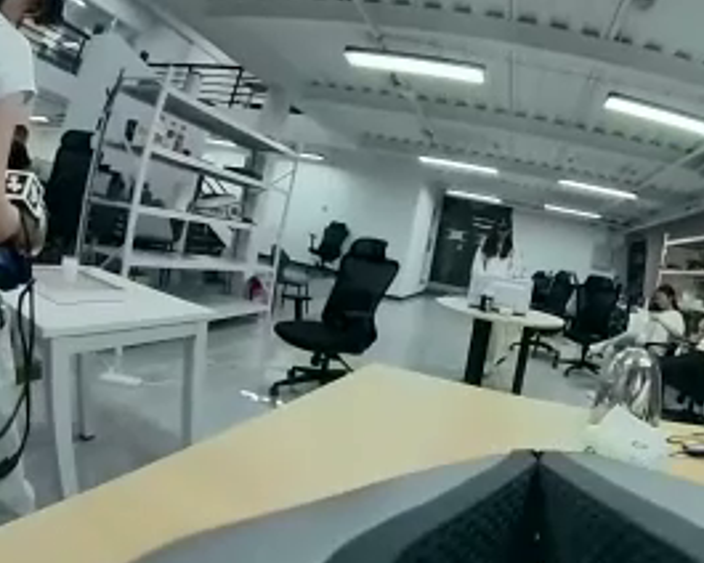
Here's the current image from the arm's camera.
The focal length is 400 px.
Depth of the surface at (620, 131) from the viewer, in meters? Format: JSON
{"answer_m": 3.59}
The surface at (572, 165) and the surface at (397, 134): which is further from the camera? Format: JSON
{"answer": "surface at (397, 134)"}
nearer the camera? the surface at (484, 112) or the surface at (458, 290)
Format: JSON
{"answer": "surface at (484, 112)"}
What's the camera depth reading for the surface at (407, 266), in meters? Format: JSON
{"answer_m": 5.67}
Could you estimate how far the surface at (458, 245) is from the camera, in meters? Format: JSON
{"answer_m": 5.53}
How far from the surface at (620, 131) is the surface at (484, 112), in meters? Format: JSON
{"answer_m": 1.62}
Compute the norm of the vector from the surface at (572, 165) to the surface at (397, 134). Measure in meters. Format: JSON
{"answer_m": 2.44}
